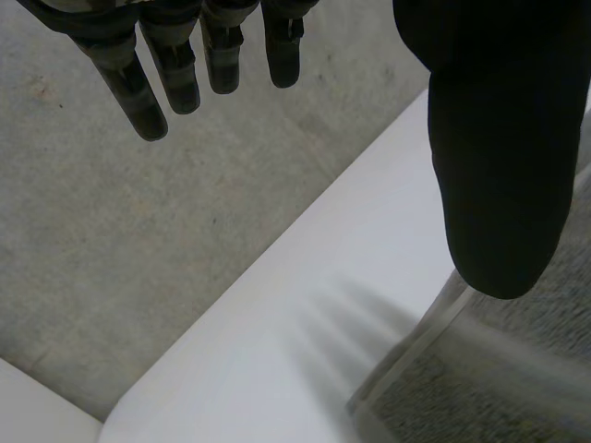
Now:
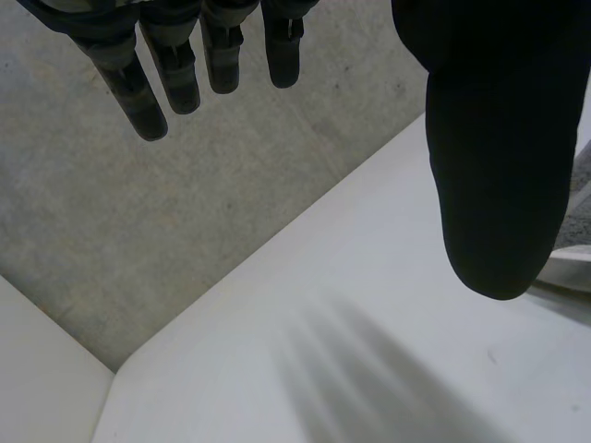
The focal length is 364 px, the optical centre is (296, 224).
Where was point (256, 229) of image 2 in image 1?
[246, 243]
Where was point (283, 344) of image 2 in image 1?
[294, 388]
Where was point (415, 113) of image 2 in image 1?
[406, 100]
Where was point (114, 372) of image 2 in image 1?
[101, 421]
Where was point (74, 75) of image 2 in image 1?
[19, 89]
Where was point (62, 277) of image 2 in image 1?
[30, 321]
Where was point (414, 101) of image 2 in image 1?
[404, 86]
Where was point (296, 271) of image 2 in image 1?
[298, 291]
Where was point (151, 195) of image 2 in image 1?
[125, 217]
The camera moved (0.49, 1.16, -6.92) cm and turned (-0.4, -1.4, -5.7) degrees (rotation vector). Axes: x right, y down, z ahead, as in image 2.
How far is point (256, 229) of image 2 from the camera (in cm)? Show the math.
Match in image 1: (246, 243)
Lens distortion: small
Without the rotation = (246, 243) rotated by (0.4, 1.4, 5.7) degrees = (254, 236)
Shift in y = 236 - 229 = 7 px, too small to triangulate
Depth ≈ 70.3 cm
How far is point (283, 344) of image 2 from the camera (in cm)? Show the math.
Match in image 1: (294, 388)
Lens distortion: small
Without the rotation = (294, 388) rotated by (0.4, 1.4, 5.7) degrees = (287, 384)
Shift in y = 384 - 344 = 40 px
Pixels from centre = 384 - 224 = 160 px
Depth = (focal length * move down - pixels from centre * move ahead) / shift = (364 * 1.16 - 160 * (-6.92)) / 40 = (422.24 - (-1107.2)) / 40 = 1529.44 / 40 = 38.2 cm
